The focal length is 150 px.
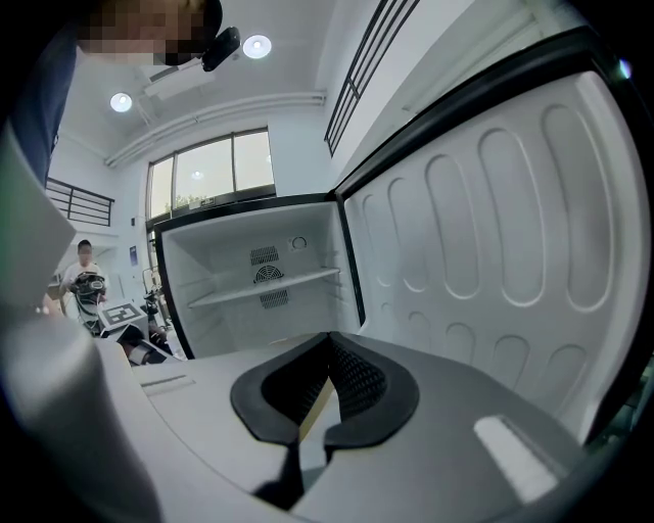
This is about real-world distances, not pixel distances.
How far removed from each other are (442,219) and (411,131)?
95 mm

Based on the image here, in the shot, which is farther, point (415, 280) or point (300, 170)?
point (300, 170)

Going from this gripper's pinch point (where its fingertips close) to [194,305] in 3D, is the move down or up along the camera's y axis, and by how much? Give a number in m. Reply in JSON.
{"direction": "down", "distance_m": 0.042}

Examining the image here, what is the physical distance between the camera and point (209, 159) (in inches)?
100.53

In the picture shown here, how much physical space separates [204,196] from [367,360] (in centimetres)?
392.4

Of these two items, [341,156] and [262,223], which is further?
[341,156]

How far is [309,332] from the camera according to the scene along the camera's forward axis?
0.495 metres

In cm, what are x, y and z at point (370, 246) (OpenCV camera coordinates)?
(6.7, -2.2, 24.6)

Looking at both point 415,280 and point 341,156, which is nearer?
point 415,280

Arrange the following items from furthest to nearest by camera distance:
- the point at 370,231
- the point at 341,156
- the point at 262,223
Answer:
the point at 341,156
the point at 262,223
the point at 370,231

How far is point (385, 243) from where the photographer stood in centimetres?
21.4

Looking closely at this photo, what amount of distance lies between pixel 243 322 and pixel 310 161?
3.228 m

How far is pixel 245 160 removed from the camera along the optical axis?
272.3cm

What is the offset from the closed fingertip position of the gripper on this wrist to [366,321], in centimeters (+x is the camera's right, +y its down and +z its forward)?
(7.6, 6.1, 16.6)

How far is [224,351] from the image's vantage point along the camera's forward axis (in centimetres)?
33.3

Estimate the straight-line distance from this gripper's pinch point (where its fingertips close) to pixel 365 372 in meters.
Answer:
0.046

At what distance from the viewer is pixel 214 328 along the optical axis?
323 millimetres

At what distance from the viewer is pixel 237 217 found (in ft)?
0.843

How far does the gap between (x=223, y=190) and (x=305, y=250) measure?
3366mm

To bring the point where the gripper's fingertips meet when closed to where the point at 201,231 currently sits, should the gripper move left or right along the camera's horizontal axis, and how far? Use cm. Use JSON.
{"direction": "left", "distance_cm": 24.9}

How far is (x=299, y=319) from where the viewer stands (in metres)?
0.490

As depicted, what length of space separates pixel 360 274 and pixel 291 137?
3.634 m

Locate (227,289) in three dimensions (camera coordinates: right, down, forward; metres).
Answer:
(-0.307, 0.089, 0.414)

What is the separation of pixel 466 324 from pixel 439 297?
41 millimetres

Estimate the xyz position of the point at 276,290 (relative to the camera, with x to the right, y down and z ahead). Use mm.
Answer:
(-166, 97, 468)

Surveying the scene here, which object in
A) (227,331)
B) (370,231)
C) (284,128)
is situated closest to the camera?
(370,231)

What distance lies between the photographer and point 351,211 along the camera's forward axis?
0.840 ft
